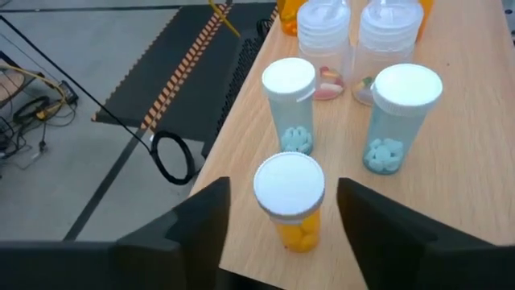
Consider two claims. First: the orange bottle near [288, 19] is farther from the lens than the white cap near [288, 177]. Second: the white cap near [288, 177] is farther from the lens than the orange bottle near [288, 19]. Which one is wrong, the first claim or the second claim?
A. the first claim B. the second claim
B
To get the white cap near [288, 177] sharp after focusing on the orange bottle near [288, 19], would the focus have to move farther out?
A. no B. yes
A
